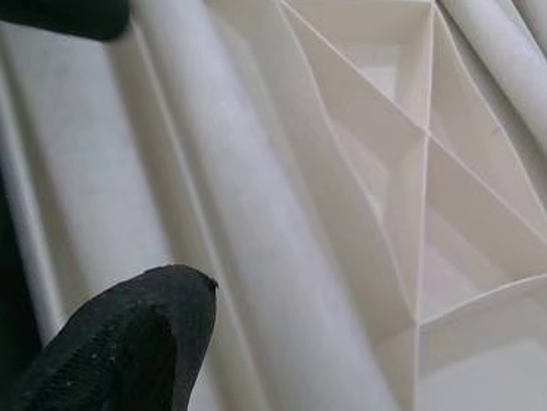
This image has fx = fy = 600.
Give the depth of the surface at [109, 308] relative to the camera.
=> Somewhere near 7.9 centimeters.
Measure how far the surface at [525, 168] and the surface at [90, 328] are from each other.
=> Just about 28.2 centimeters.
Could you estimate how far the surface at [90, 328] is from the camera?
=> Close to 7.5 centimeters.
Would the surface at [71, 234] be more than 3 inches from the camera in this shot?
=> Yes.
